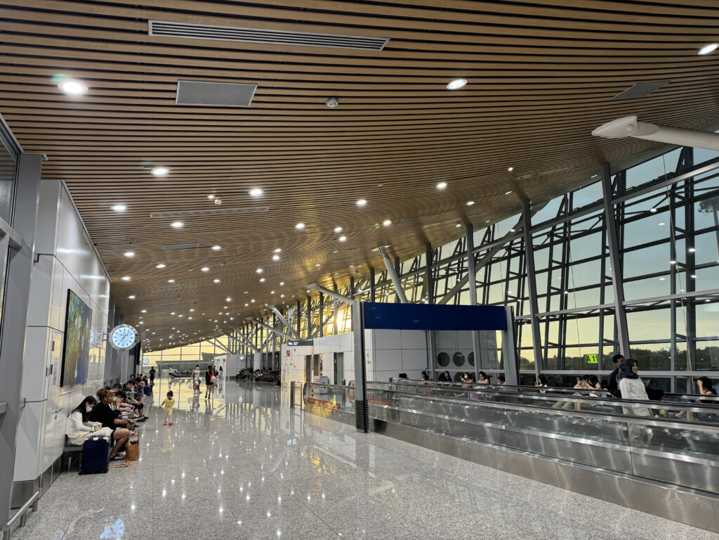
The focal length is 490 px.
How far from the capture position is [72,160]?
20.5 ft

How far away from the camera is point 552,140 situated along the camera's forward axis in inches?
319

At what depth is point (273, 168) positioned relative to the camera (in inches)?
290

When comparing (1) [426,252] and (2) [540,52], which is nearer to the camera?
(2) [540,52]

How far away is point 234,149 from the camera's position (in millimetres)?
6438

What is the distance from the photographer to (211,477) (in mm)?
6695

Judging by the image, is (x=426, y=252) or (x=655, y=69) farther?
(x=426, y=252)

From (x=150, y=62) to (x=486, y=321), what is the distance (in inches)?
373

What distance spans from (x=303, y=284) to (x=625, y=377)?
18.9 m

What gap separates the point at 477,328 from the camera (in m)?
11.8

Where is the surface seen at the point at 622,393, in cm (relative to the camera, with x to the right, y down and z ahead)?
(375, 176, 704)

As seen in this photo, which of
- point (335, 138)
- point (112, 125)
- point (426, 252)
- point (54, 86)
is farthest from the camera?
point (426, 252)

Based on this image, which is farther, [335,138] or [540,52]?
[335,138]

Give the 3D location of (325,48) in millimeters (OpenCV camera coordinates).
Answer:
(-302, -1960, 4387)

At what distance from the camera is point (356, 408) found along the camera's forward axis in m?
11.1

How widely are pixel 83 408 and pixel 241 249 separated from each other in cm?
660

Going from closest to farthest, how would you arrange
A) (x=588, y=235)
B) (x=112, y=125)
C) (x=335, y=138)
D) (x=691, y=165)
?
(x=112, y=125), (x=335, y=138), (x=691, y=165), (x=588, y=235)

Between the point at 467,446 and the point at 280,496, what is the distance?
331cm

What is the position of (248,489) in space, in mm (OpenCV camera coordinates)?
(-1328, 2618, 5898)

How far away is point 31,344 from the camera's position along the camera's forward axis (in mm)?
5938

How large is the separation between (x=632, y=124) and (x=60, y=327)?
781 cm

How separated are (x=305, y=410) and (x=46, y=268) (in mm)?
11086

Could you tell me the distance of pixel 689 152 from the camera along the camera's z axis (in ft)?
33.2
